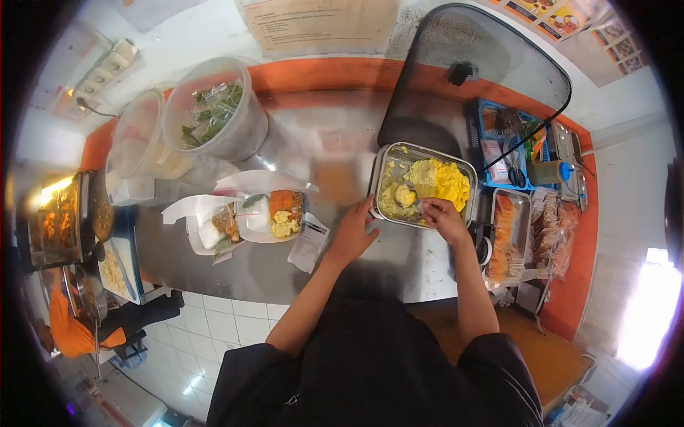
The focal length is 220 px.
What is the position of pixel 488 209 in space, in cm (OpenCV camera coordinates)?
(46.7, -1.4, 61.5)

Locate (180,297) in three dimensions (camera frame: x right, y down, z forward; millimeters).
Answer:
(-1365, 688, 1299)

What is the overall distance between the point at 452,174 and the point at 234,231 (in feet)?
2.066

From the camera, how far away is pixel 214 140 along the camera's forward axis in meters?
0.362

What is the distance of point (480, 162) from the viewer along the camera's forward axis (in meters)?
0.633

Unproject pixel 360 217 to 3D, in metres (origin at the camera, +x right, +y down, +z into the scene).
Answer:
(0.029, 0.009, 0.470)

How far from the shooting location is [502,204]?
0.567 meters

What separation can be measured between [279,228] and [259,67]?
442 mm

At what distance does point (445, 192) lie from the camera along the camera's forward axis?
559mm

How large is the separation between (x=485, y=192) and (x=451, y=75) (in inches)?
15.48

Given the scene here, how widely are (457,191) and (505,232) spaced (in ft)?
0.739

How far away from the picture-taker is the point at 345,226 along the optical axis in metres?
0.465

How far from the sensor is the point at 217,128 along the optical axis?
0.461 meters

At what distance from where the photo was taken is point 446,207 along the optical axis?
0.468 meters

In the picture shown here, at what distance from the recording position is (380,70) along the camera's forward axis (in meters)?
0.510

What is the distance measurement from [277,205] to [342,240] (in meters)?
0.212

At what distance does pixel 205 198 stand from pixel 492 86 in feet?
3.260

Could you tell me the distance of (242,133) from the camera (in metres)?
0.435
